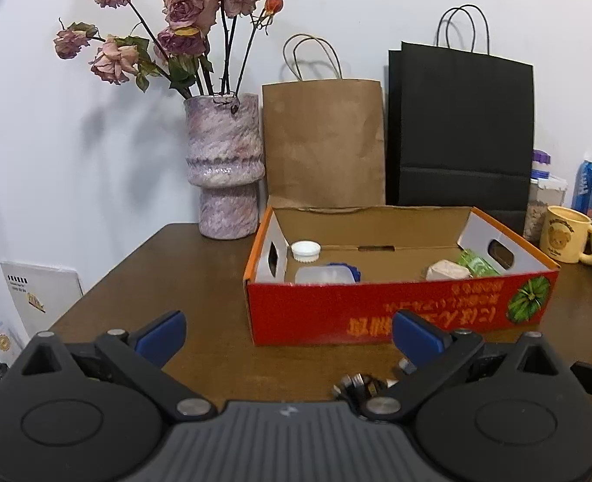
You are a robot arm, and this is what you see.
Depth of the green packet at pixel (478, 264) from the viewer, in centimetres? I'd say 37cm.
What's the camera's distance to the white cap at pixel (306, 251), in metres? Roughly 0.46m.
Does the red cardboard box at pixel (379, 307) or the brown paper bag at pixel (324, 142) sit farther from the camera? It would be the brown paper bag.
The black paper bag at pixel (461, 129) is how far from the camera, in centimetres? Depth: 45cm.
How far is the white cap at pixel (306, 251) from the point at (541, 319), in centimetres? Roughly 33cm in a straight line.
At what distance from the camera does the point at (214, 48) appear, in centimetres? The camera is 53cm from the point at (214, 48).
